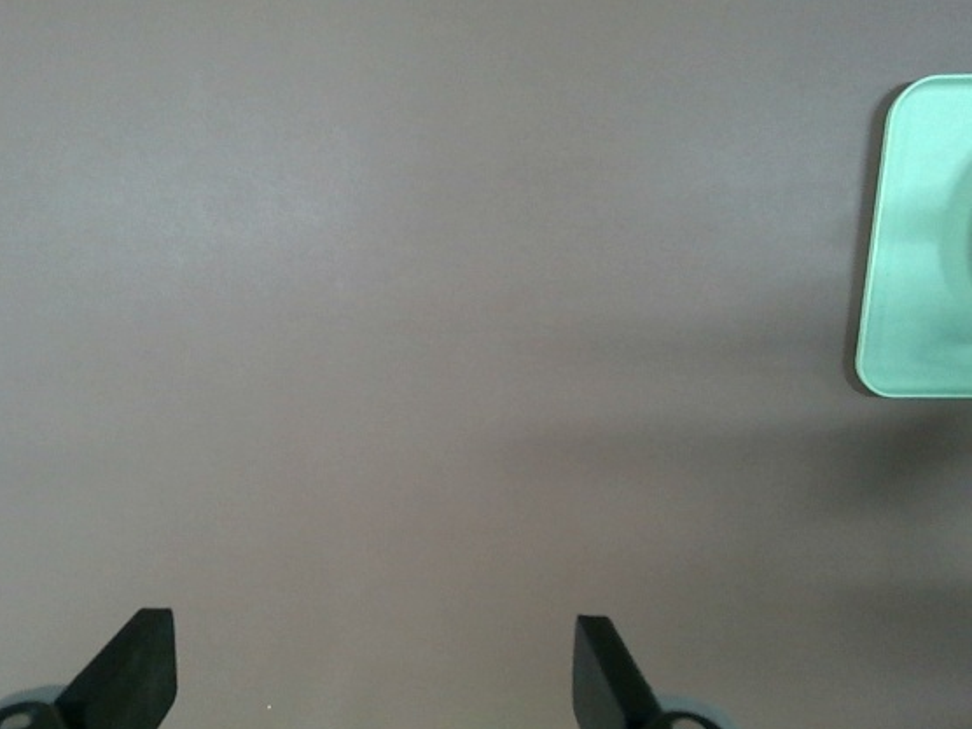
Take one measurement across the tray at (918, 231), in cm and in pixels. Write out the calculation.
Real span ~ 26.4 cm
Edge pixels: (912, 83), (912, 397)
Span in pixels = 397 - 83 = 314 px
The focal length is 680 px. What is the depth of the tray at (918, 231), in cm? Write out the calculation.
Depth = focal length * real span / span in pixels = 680 * 26.4 / 314 = 57.2 cm
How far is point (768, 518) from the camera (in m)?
0.628
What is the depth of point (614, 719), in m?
0.117
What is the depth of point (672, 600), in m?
0.647
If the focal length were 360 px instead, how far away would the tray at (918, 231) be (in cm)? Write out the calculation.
Depth = focal length * real span / span in pixels = 360 * 26.4 / 314 = 30.3 cm
